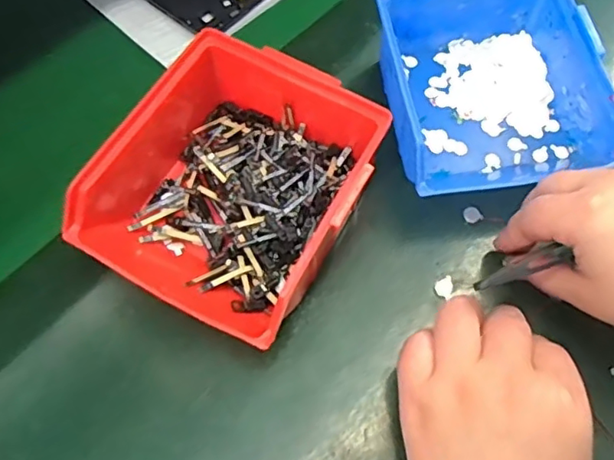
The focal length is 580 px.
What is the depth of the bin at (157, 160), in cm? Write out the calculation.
Edge pixels: (296, 58), (159, 299)
Physical span ~ 15.2 cm
Span in the image = sqrt((296 - 159)**2 + (299 - 58)**2) = 277 px
Distance = focal length * physical span / span in the image = 580 * 15.2 / 277 = 31.8 cm
